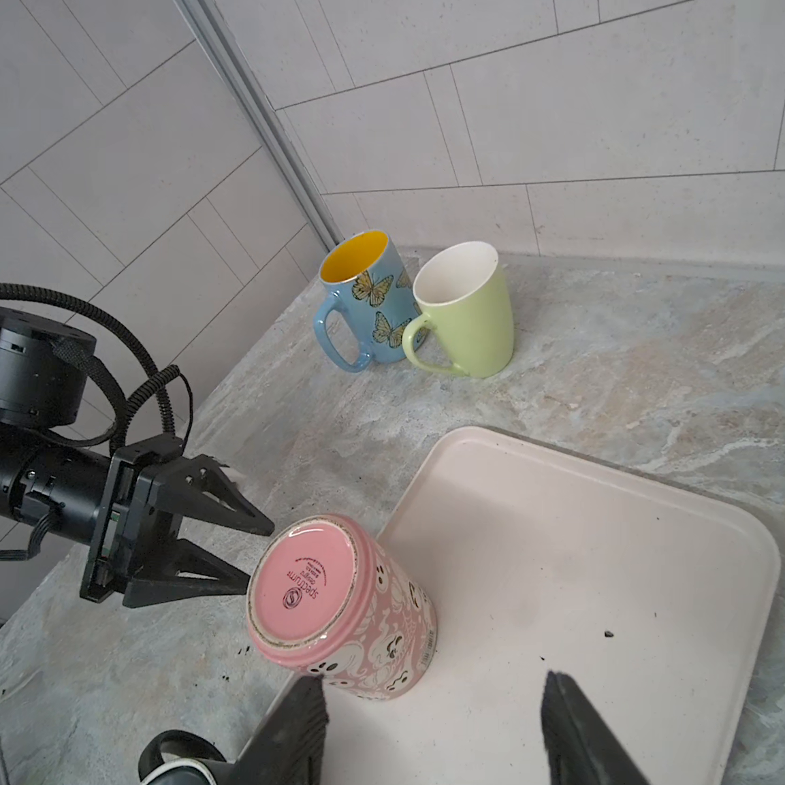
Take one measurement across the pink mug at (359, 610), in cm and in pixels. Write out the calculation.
Actual span ≈ 13.4 cm
Edge pixels: (256, 567), (435, 642)
Apparent span = √((435 − 256)² + (642 − 567)²) = 194 px
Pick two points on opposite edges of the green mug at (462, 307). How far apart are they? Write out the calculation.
Actual span ≈ 9.1 cm
Edge pixels: (416, 302), (511, 313)
Apparent span = √((511 − 416)² + (313 − 302)²) = 96 px
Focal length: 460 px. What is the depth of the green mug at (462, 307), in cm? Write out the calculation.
Distance from the camera = focal length × actual span / apparent span = 460 × 9.1 / 96 = 43.6 cm
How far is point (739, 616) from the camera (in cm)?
27.6
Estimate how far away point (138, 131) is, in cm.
59.5
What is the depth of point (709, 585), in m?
0.292
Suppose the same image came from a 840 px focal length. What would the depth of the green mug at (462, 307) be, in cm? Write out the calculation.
Distance from the camera = focal length × actual span / apparent span = 840 × 9.1 / 96 = 79.6 cm
